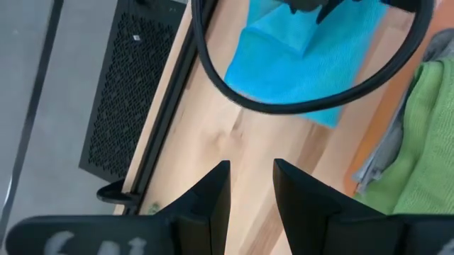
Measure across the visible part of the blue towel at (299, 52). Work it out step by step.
True span ≈ 16.9 cm
Edges: (236, 52), (366, 52)
Span in pixels = 366 − 236 = 130 px
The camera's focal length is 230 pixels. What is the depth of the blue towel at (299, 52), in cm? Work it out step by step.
Depth = focal length × true span ÷ span in pixels = 230 × 16.9 ÷ 130 = 29.9 cm
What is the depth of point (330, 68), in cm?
28.9
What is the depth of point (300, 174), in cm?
8.6
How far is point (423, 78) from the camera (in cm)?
21.2
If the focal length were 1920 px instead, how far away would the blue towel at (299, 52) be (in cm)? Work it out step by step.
Depth = focal length × true span ÷ span in pixels = 1920 × 16.9 ÷ 130 = 249.6 cm
